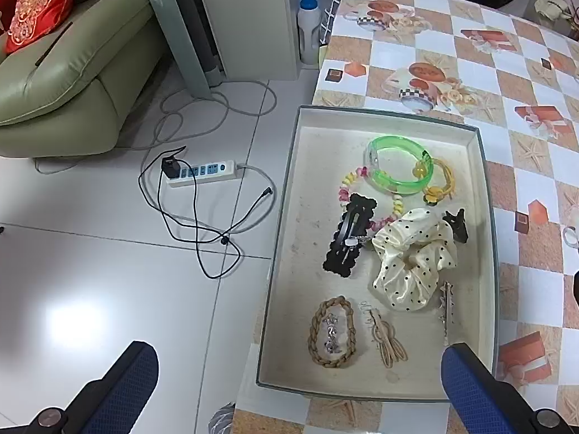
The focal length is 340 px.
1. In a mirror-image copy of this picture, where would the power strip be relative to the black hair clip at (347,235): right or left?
right
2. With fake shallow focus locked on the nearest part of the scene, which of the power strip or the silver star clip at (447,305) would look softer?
the power strip
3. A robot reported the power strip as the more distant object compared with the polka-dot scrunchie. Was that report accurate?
yes
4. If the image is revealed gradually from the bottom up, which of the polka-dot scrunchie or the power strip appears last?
the power strip
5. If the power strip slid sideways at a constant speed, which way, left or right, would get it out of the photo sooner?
left
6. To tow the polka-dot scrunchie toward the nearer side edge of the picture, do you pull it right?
yes
